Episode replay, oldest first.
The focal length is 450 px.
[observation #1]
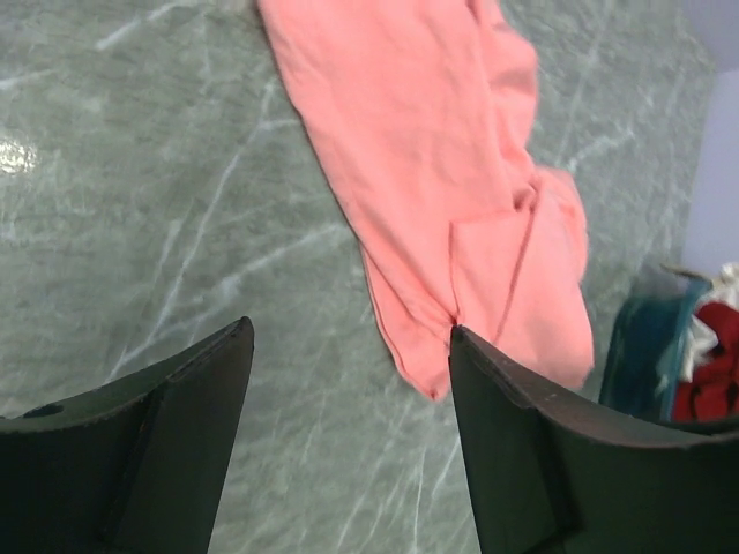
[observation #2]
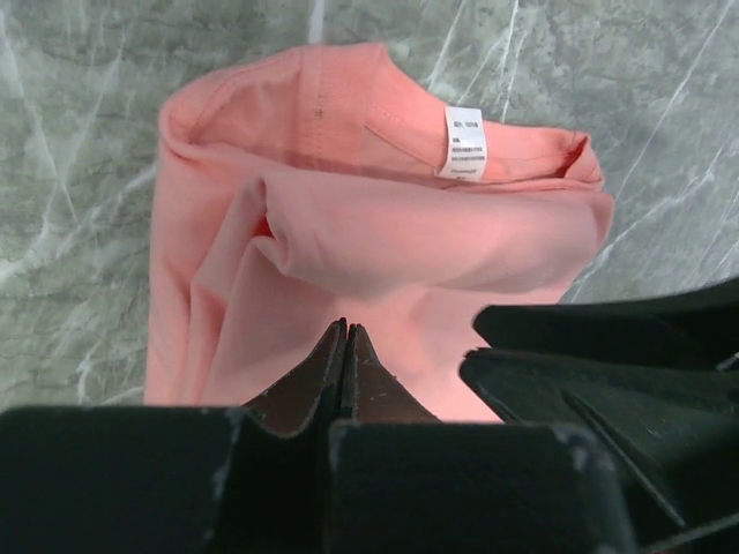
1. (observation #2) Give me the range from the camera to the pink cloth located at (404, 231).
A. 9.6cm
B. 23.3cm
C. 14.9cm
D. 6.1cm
C.
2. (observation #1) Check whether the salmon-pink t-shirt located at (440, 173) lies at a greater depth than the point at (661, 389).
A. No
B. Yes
A.
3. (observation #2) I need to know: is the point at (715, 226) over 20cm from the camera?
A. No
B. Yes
B.
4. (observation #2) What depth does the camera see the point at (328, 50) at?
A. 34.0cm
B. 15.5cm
B.
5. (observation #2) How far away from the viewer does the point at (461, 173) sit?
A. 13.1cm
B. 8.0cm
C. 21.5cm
C.
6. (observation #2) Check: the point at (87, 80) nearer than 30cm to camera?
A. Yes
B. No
A.
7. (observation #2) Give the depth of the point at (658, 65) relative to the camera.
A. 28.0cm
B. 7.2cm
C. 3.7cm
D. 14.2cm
A.
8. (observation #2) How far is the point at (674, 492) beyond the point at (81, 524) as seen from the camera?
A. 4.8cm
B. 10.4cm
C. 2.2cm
B.
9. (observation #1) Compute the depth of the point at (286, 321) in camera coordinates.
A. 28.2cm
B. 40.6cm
A.
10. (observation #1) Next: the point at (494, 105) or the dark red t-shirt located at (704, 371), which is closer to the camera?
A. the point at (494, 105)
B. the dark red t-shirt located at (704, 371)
A.
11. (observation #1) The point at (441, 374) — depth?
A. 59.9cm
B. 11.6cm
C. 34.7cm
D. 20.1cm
C.
